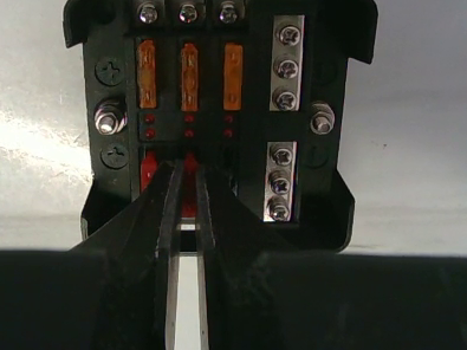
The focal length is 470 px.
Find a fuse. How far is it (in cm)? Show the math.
Location: (234, 51)
Edges: (233, 44), (233, 110)
Apparent size = 110 - 44 = 66 px
True size: about 1.9 cm
Distance from the camera = focal length * true size / apparent size = 470 * 1.9 / 66 = 13.5 cm
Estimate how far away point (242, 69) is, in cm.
13.4
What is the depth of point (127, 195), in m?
0.154
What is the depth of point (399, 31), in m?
0.161
